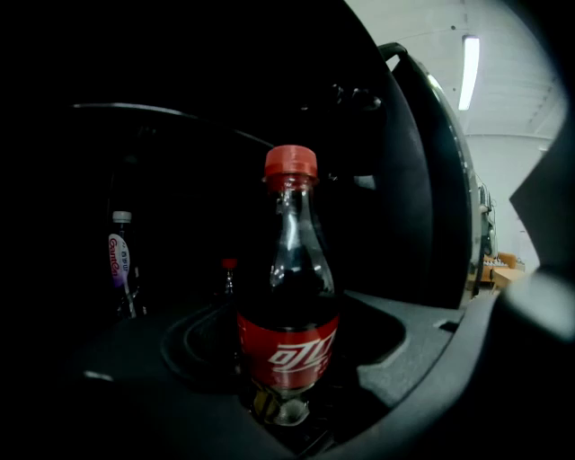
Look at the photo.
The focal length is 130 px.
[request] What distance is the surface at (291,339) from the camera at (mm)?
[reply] 74 millimeters
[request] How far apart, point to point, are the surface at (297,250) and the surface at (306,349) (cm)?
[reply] 7.1 centimeters
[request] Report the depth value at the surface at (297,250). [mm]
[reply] 90 millimeters
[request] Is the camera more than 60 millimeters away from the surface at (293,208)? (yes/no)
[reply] yes
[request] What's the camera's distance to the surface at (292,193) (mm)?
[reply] 99 millimeters
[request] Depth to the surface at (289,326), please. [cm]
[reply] 7.6 centimeters
